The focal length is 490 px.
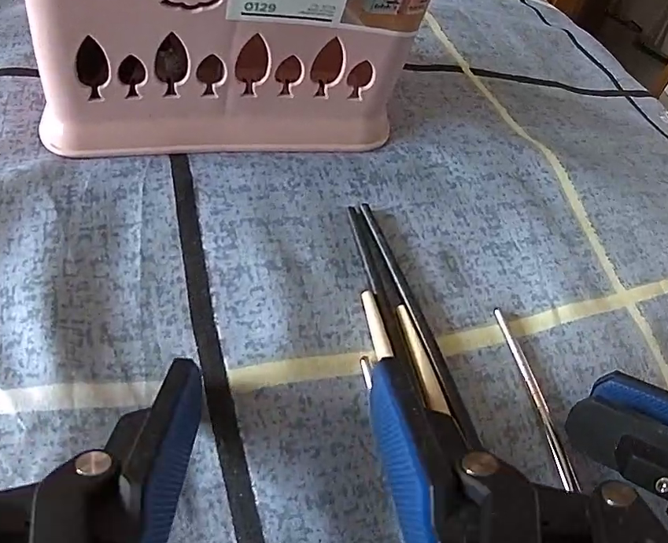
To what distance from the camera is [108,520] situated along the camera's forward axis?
65mm

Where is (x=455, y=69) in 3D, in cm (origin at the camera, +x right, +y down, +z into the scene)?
(7.1, -11.3, 25.3)

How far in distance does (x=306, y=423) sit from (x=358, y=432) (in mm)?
15

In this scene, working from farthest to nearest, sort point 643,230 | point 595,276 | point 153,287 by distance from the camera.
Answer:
point 643,230 > point 595,276 > point 153,287

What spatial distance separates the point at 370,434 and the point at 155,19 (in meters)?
0.139

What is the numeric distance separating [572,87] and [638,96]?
0.089 metres

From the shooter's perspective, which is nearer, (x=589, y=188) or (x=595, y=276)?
(x=595, y=276)

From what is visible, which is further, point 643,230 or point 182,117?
point 643,230

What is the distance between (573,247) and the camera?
0.625 ft

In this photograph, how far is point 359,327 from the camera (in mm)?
146

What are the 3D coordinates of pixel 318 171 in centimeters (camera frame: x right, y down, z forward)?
(-0.6, -3.7, 17.8)

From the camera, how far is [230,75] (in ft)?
0.510

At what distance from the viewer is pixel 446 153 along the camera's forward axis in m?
0.202

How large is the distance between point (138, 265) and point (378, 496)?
0.315ft

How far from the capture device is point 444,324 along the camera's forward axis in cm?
15.4

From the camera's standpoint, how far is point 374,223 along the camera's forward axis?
0.169m

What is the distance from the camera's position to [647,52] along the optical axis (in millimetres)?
2851

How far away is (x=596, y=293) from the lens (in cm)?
17.9

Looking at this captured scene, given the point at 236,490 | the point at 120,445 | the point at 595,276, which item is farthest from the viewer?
the point at 595,276

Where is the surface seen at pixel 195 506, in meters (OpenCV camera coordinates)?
(-0.032, 0.058, 0.105)

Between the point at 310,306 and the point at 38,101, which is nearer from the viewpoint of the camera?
the point at 310,306

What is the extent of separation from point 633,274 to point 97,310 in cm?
21.7

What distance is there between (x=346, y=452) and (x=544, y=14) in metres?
0.428
